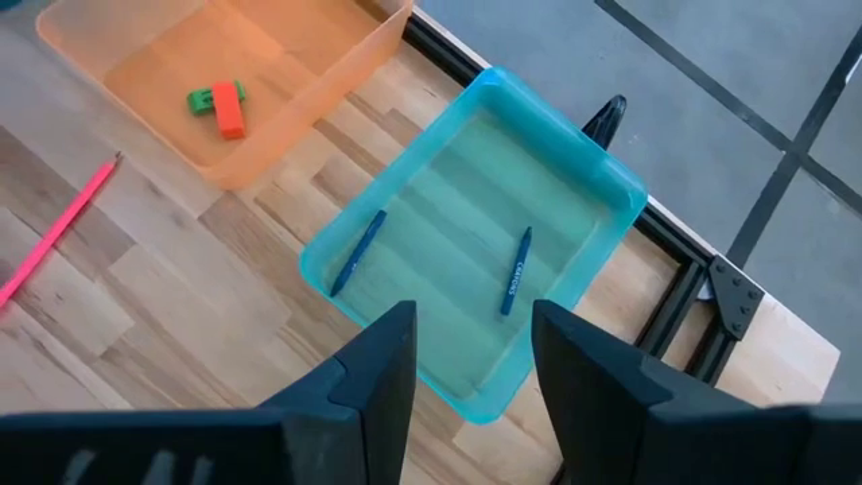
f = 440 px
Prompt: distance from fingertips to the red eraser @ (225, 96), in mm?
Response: About 381mm.

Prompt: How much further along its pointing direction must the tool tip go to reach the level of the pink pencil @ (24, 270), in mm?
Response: About 211mm.

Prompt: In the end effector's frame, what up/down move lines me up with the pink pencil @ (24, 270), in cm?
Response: Down by 8.2cm.

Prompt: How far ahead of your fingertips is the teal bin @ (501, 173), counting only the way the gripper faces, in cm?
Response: About 34.1cm.

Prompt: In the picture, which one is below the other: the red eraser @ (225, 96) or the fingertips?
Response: The fingertips.

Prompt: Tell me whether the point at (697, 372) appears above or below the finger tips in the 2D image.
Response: Below.

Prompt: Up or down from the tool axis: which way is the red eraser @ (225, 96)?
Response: Up.

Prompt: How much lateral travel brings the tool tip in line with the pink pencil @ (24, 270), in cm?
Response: Left by 33.6cm.

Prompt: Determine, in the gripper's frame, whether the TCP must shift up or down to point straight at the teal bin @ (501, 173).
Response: Down.

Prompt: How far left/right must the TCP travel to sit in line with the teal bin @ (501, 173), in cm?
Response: Right by 5.1cm.

